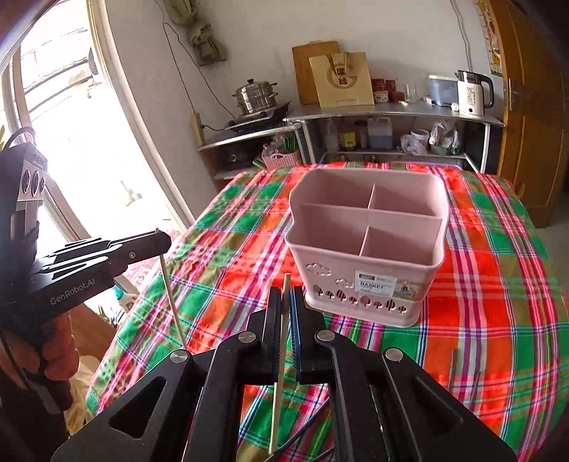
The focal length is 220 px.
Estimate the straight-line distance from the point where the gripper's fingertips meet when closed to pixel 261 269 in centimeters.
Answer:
21.0

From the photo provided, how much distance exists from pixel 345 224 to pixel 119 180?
4.080 meters

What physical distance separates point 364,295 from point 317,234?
84mm

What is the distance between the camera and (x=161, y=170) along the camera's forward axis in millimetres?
1180

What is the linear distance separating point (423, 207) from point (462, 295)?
13.3 cm

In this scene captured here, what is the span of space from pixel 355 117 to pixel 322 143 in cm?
28.7

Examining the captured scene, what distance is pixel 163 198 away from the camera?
131.4 centimetres

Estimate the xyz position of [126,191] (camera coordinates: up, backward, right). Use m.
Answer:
(0.844, -3.104, -2.775)

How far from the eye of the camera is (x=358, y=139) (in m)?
1.280

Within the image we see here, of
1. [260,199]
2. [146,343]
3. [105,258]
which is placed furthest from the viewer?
[260,199]

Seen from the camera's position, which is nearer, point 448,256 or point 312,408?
point 312,408

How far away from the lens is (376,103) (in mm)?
996

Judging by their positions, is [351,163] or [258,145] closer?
[351,163]

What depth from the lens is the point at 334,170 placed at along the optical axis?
9.15 inches

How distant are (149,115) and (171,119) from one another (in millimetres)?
160

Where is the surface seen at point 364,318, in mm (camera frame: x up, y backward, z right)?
(-96, -236, 98)

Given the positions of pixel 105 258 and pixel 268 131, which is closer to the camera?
pixel 105 258

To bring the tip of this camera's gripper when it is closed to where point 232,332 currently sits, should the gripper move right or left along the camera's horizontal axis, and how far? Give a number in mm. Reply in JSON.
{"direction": "left", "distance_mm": 69}

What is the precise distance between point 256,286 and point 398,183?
235 mm

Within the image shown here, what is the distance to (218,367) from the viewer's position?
62 millimetres

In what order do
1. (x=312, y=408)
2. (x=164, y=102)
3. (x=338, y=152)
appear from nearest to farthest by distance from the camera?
1. (x=312, y=408)
2. (x=164, y=102)
3. (x=338, y=152)

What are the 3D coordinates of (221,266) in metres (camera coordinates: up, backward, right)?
(-0.048, -0.366, -0.106)

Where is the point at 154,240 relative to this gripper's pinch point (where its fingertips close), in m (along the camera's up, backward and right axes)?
(0.035, -0.023, -0.102)

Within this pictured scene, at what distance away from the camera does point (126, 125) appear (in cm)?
92.8

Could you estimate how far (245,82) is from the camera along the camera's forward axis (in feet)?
4.330

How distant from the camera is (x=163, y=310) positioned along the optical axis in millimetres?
326

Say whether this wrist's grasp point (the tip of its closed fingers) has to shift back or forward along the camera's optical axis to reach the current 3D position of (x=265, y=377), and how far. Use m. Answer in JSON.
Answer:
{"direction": "back", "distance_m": 0.063}
